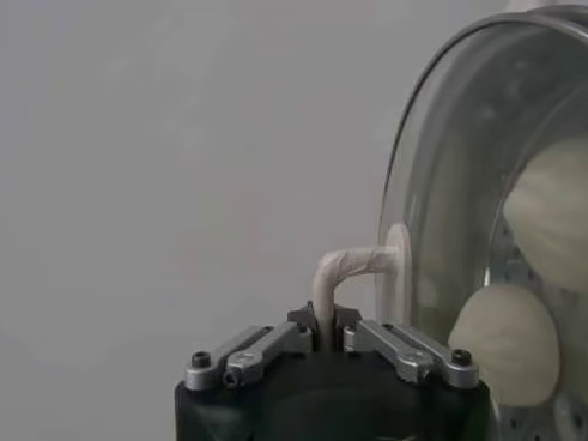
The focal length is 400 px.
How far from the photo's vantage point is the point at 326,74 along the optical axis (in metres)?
0.453

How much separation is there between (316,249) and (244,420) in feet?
1.106

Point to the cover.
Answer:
[441,168]

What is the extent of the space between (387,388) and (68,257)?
41.9 centimetres

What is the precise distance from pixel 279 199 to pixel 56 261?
0.857ft

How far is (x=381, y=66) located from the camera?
45.6cm

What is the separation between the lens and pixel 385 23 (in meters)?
0.453

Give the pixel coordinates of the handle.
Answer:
(345, 266)

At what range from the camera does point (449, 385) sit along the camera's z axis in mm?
147

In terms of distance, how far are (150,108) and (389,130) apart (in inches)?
10.83

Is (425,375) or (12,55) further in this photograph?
(12,55)

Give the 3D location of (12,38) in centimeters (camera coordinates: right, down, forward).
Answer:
(-30.5, -19.6, 42.7)

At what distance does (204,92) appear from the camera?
1.463 feet

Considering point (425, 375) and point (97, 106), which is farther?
point (97, 106)

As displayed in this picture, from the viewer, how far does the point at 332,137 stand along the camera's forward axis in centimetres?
45.9

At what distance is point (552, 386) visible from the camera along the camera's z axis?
0.735 feet

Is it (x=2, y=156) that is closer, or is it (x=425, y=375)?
(x=425, y=375)

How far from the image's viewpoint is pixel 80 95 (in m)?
0.437

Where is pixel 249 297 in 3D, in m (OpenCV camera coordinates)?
(-0.052, 0.090, 0.462)
